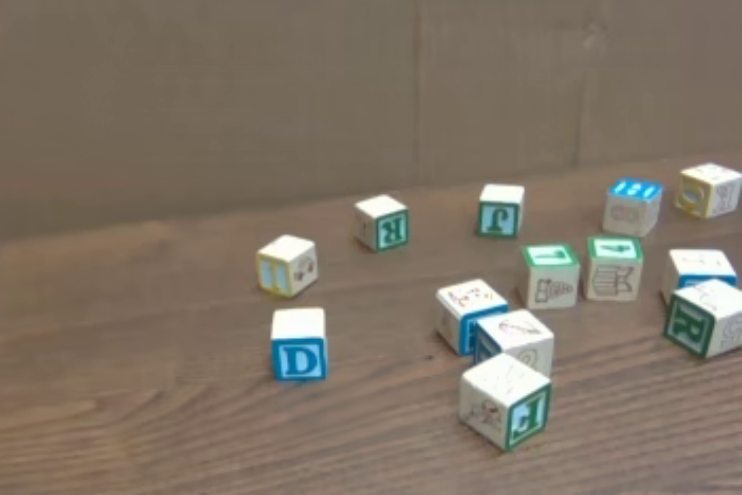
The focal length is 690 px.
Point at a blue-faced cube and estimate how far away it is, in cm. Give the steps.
Pixel: (299, 324)
Opposite edges: (299, 309), (299, 379)
Size in pixels = 379 - 309 = 70 px
Actual size: about 4.0 cm
Distance from the camera = focal length * actual size / size in pixels = 690 * 4.0 / 70 = 39.4 cm
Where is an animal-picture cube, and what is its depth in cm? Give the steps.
Pixel: (504, 390)
Opposite edges: (463, 375), (544, 425)
Size in pixels = sqrt((544 - 463)^2 + (425 - 375)^2) = 95 px
Actual size: about 4.6 cm
Distance from the camera = focal length * actual size / size in pixels = 690 * 4.6 / 95 = 33.4 cm
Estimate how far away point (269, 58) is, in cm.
57.2
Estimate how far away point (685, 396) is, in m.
0.34
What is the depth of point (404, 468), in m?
0.33
